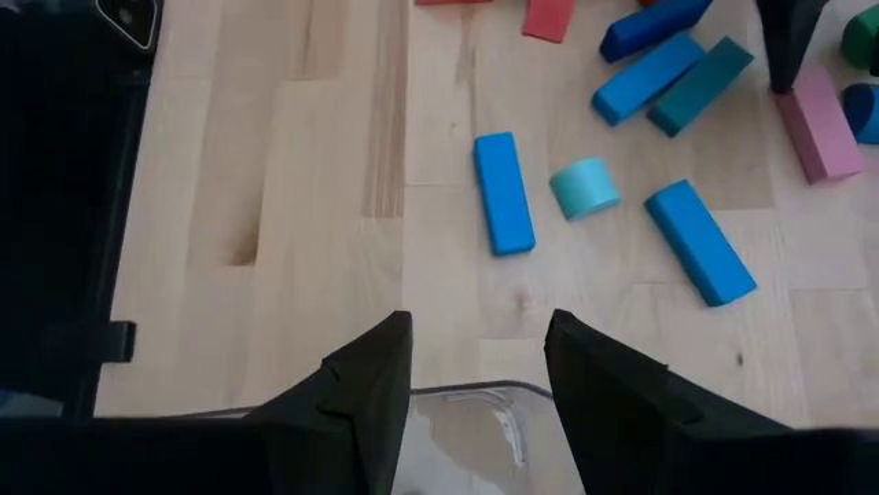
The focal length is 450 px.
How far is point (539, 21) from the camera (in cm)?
30.9
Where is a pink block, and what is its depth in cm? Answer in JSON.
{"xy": [811, 107], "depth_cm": 27.8}
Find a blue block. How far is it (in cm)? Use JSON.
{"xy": [716, 268], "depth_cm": 25.7}
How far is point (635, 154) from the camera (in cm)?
29.0
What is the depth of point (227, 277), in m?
0.284
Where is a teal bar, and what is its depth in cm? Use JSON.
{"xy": [716, 70], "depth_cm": 28.6}
